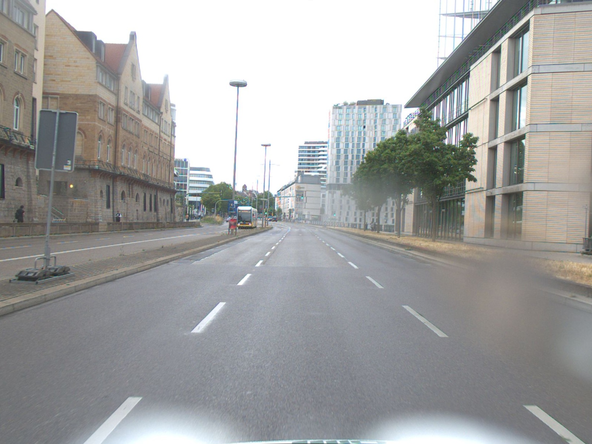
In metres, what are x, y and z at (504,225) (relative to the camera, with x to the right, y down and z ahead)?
(15.29, 0.23, 43.56)

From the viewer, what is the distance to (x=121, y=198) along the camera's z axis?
6722cm

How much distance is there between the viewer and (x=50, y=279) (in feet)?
41.6

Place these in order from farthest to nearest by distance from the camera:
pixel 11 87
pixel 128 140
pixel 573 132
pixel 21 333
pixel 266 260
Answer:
pixel 128 140 → pixel 11 87 → pixel 573 132 → pixel 266 260 → pixel 21 333

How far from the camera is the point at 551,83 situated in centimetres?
3840

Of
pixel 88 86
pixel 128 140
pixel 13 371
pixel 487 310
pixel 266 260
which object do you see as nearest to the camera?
pixel 13 371

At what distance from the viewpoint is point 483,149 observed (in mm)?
48572

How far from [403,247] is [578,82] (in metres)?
16.9

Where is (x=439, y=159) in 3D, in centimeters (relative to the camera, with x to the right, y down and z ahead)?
(1004, -415, 4154)

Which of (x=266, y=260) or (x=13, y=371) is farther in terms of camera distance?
(x=266, y=260)

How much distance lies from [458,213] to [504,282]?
4371 cm

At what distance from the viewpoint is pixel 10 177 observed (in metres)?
42.7

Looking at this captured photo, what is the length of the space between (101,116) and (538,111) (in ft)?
142

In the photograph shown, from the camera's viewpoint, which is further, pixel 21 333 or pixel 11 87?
pixel 11 87

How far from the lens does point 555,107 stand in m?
38.3

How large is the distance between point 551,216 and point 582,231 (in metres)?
2.06

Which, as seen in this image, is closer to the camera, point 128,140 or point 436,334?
point 436,334

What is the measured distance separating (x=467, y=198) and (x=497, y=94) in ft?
33.2

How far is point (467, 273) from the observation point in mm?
18205

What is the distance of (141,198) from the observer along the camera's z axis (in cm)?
7594

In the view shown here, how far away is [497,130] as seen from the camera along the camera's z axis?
4724 centimetres

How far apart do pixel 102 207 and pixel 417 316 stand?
57.3m

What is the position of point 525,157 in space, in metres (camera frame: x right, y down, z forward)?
(15.20, -4.05, 39.30)
